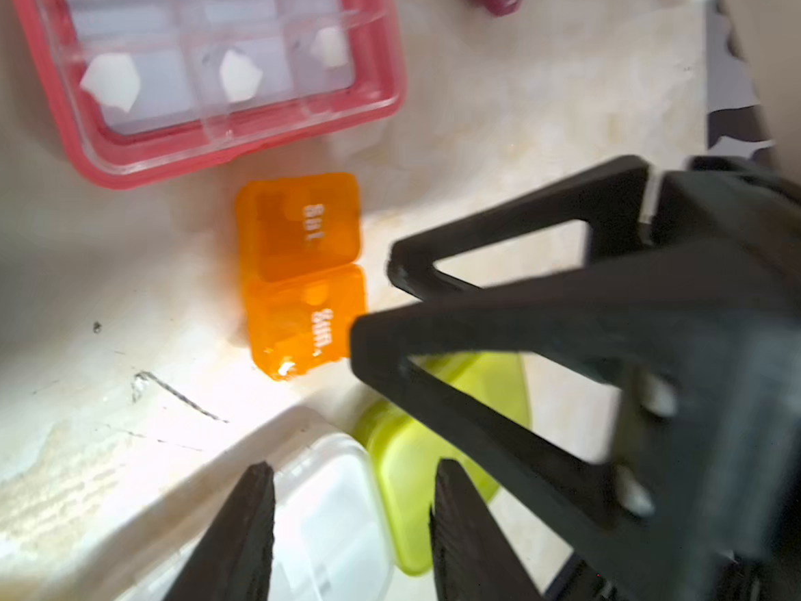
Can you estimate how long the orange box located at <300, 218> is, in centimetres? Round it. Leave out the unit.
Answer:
6
